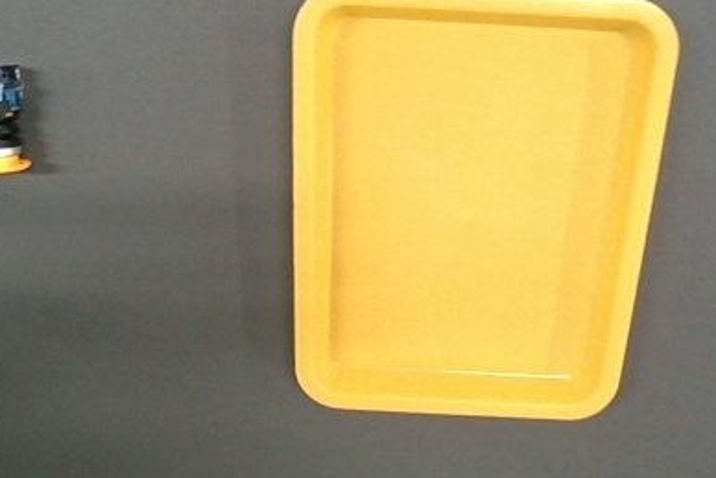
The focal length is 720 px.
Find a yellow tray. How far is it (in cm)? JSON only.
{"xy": [478, 141], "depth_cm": 54.1}
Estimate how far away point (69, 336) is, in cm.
61.4
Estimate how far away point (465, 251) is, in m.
0.57
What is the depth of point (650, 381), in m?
0.61
